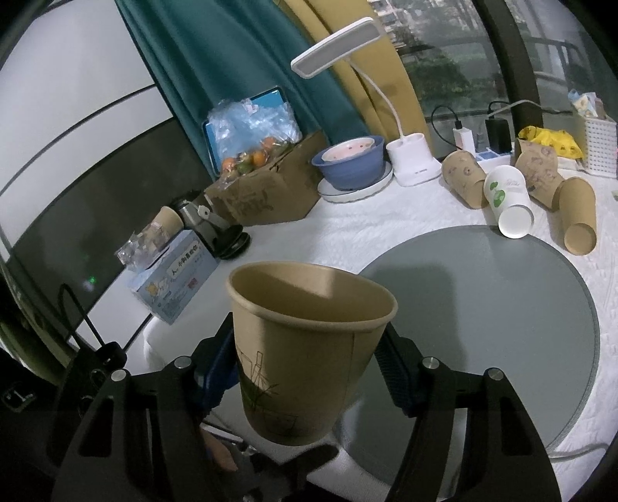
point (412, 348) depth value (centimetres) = 8
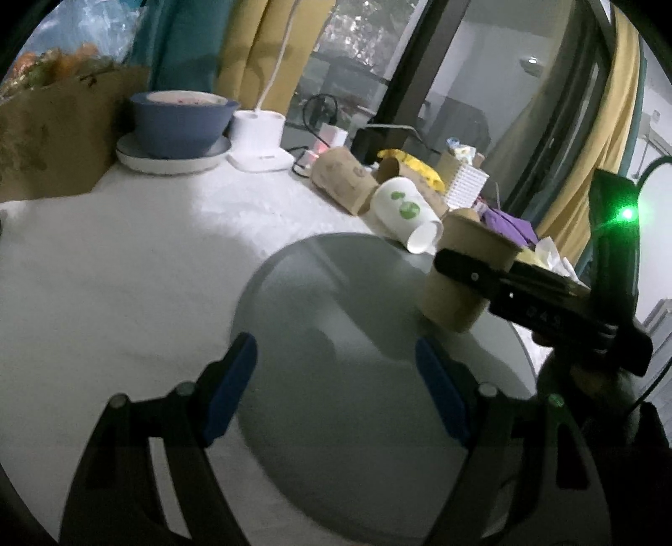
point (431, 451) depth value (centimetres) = 13
